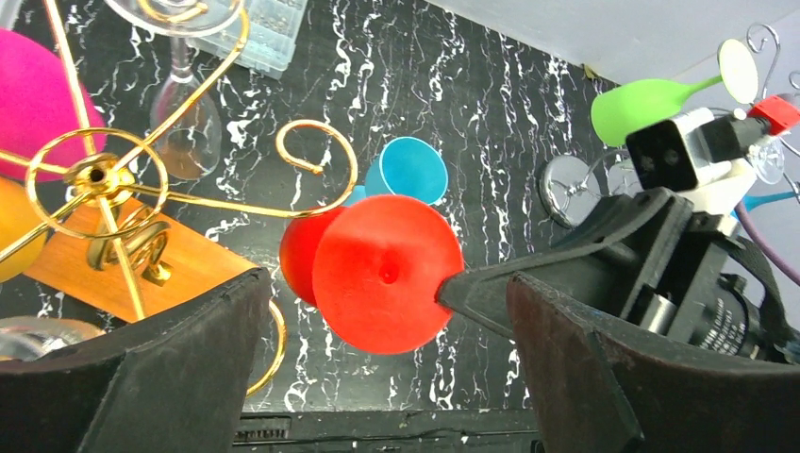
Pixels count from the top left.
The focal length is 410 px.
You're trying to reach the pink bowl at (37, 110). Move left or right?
Left.
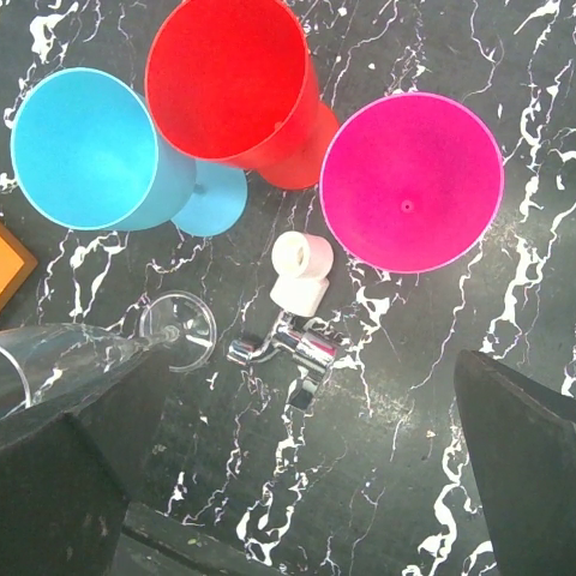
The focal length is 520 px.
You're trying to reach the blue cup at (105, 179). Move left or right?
Left.
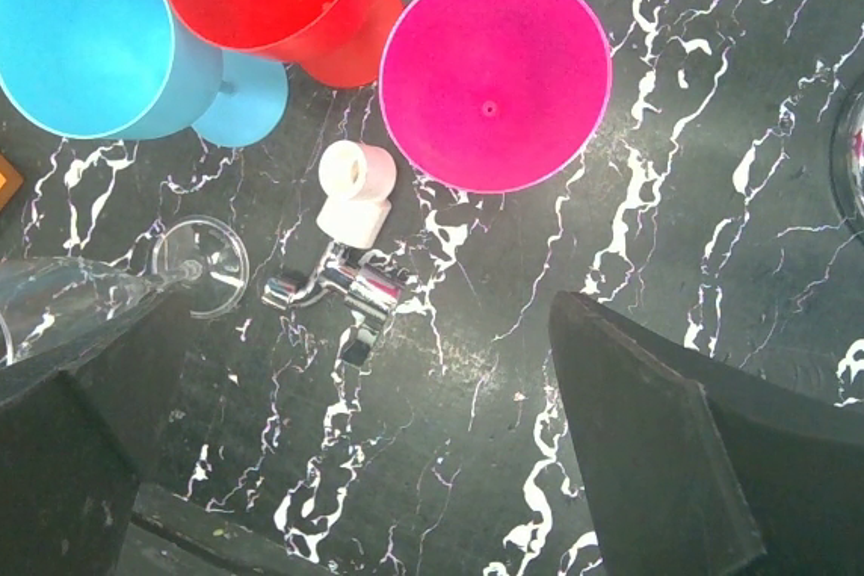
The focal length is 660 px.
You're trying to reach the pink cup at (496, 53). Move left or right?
Right.
